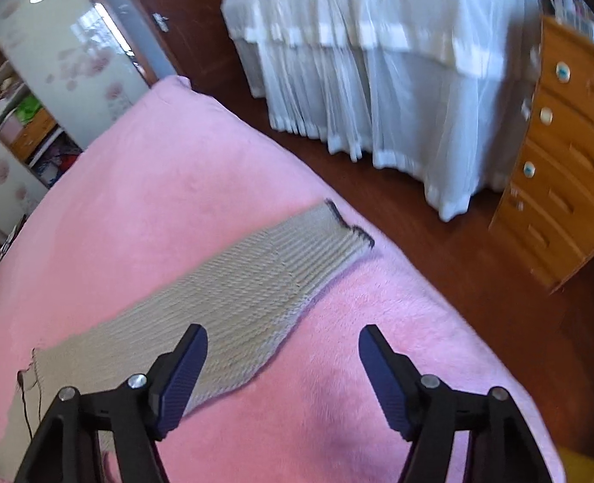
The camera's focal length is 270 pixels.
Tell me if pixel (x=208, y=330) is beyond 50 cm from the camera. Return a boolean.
false

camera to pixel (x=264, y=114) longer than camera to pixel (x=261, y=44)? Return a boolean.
true

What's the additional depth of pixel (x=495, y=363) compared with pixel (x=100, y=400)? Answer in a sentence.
Relative to the camera, pixel (x=495, y=363) is deeper than pixel (x=100, y=400) by 10.7 cm.

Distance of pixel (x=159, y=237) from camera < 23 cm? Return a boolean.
false

